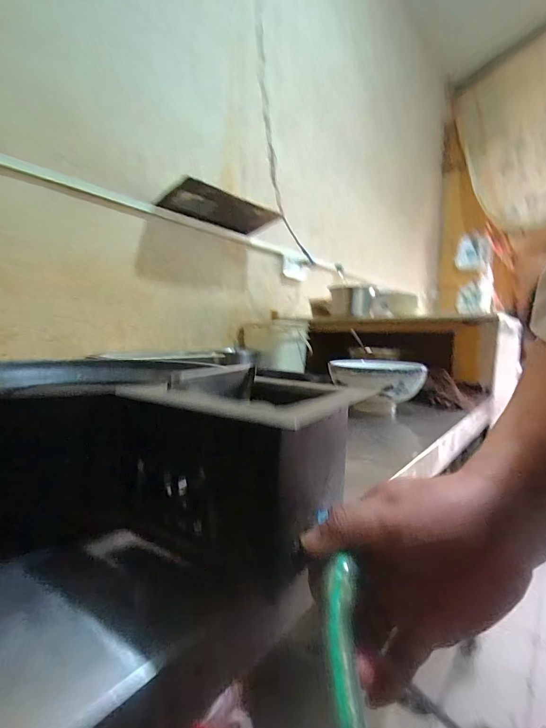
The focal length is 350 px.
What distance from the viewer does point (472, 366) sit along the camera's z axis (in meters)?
1.05

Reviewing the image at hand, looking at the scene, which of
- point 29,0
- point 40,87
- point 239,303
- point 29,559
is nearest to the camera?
point 29,559

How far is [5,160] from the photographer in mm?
723

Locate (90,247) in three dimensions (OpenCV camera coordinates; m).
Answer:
(-0.469, -0.298, 0.896)

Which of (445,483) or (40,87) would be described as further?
(40,87)

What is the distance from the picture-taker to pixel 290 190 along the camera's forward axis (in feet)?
4.85

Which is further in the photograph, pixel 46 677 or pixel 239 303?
pixel 239 303

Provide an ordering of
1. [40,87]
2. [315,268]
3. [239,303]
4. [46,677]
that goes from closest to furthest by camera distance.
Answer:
[46,677]
[40,87]
[239,303]
[315,268]

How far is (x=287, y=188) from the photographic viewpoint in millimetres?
1450

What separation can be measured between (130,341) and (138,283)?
163 millimetres

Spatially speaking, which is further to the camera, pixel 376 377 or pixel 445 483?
pixel 376 377

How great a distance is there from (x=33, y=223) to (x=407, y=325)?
3.335 ft

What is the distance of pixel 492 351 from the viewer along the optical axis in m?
1.04

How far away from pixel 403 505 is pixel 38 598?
0.733 ft

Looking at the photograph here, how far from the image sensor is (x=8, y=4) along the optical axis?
62.8 cm

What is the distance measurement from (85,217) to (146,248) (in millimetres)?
183

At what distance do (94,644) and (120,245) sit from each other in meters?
0.98

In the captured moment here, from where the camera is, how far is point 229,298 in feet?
3.78

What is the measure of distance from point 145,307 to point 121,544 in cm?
81.2

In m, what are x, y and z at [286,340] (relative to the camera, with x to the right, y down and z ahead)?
(0.046, -0.082, 1.193)

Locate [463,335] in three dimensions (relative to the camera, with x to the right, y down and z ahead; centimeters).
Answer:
(55.7, -8.2, 102.2)

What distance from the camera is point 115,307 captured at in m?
0.93

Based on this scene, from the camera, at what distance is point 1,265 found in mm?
750
